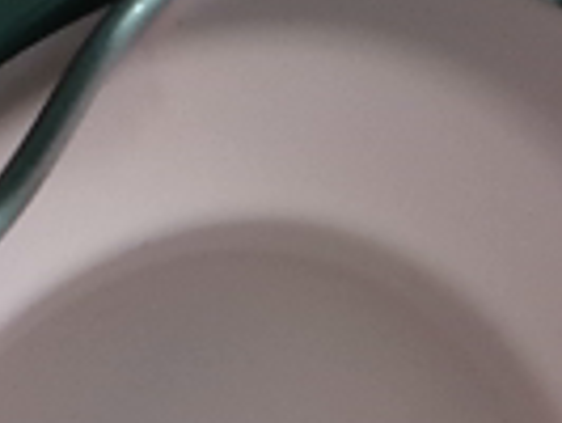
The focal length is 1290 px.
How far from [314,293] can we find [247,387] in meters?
0.012

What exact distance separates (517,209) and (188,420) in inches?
1.77

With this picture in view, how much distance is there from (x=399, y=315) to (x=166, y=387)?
29mm

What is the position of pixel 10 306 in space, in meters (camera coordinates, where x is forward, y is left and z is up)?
(0.156, 0.033, -0.011)

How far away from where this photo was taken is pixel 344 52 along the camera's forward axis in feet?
0.416

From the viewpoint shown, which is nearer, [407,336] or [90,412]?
[407,336]

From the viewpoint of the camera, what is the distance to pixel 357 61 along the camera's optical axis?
0.413ft

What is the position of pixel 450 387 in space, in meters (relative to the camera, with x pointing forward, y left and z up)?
(0.120, -0.016, -0.016)

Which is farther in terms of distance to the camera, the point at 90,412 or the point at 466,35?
the point at 90,412

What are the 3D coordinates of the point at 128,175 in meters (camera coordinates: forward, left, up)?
(0.146, 0.017, 0.004)

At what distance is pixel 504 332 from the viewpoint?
0.381 ft

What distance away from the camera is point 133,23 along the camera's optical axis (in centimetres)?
14.3

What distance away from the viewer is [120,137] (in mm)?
146

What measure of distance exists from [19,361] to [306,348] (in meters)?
0.041

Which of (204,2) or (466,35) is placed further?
(204,2)

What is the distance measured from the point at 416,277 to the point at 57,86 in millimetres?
44

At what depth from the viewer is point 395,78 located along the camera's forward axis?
0.123m

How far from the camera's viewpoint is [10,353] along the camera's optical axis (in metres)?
0.156

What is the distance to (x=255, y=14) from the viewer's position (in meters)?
0.136

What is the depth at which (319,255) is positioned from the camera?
5.26 inches
